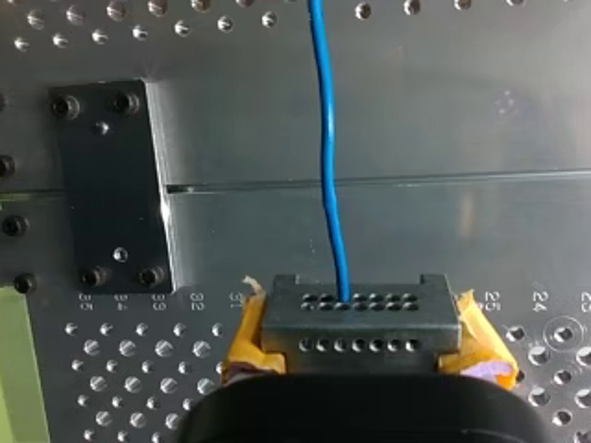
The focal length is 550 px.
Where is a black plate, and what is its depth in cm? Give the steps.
Pixel: (108, 185)
Edge pixels: (95, 83), (125, 293)
Apparent span = √((125 - 95)² + (293 - 83)²) = 212 px
True span ≈ 9.9 cm
Depth = focal length × true span / apparent span = 550 × 9.9 / 212 = 25.7 cm
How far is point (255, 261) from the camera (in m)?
0.262
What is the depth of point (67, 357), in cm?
29.1
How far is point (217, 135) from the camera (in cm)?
25.1
